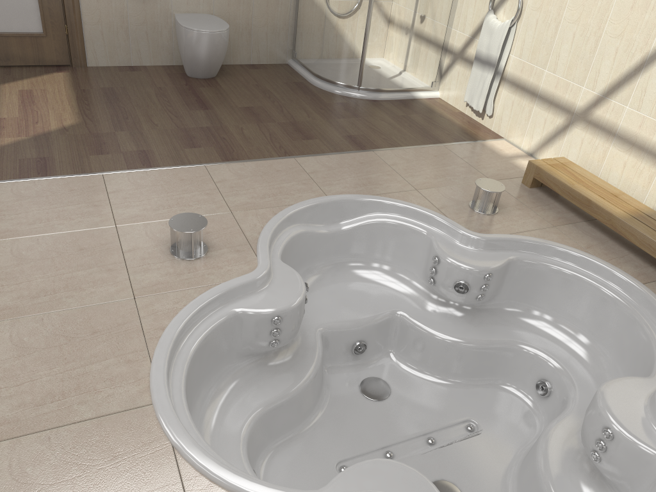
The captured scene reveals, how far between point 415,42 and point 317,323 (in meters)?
2.39

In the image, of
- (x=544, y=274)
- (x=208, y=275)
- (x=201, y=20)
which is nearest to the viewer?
(x=208, y=275)

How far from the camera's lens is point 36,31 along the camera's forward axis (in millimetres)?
3827

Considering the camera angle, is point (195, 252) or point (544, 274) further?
point (544, 274)

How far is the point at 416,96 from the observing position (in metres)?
4.25

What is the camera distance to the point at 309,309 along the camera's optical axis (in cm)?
269

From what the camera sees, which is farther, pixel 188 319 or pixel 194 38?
pixel 194 38

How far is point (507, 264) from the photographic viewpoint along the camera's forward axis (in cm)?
261

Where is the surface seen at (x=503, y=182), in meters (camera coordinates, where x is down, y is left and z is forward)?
(-0.35, -0.98, 3.18)

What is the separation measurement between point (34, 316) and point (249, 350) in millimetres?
765

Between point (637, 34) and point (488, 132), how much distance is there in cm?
115

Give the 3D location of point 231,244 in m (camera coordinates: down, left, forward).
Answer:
(-0.01, 0.40, 2.37)

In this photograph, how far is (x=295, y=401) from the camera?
2291 millimetres

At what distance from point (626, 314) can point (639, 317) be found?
64 mm

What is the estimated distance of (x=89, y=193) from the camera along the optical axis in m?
2.59

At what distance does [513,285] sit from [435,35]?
2177mm

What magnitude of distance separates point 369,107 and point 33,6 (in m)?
2.32

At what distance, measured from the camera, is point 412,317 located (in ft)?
8.95

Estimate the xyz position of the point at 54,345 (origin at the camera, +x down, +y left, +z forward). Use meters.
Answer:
(0.31, 0.86, 1.79)

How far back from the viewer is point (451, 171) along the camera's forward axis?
3237mm

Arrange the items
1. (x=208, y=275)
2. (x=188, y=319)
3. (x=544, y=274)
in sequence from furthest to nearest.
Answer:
(x=544, y=274) → (x=208, y=275) → (x=188, y=319)

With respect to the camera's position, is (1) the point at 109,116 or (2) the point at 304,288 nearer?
(2) the point at 304,288

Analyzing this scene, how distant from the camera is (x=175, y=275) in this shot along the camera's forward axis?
7.07 ft
